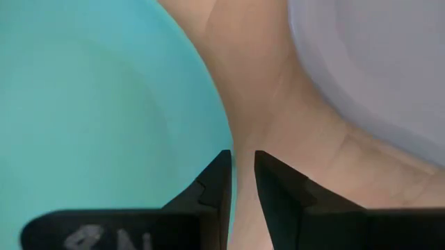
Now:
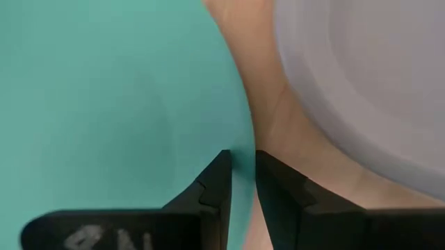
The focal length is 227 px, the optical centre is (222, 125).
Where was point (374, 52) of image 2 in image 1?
[370, 31]
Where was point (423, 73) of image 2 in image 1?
[408, 52]
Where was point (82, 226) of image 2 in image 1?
on the gripper
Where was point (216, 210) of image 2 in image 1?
on the gripper
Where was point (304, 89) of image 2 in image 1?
[308, 58]
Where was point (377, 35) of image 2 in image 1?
[374, 15]
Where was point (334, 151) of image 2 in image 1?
[327, 115]
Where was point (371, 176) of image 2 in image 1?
[356, 137]
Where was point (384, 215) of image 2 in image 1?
on the gripper
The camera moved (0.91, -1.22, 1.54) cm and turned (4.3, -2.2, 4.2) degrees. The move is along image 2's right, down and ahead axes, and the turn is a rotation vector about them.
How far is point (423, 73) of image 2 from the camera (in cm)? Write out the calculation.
In image 1: (408, 52)
Lens distortion: small
With the camera's turn undone = (408, 52) rotated by (-4.3, 2.2, -4.2) degrees = (413, 55)
Shift in y = 55 − 73 = -18 px
Pixels from centre = 55 − 125 = -70 px
Depth = (focal length × move down − pixels from centre × move ahead) ÷ shift = (227 × (-1.22) − (-70) × 1.54) ÷ (-18) = (-276.94 − (-107.8)) ÷ (-18) = -169.14 ÷ (-18) = 9.4 cm
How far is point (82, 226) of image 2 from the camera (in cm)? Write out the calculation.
In image 1: it moves with the camera, so can't triangulate
Estimated depth ≈ 3.4 cm
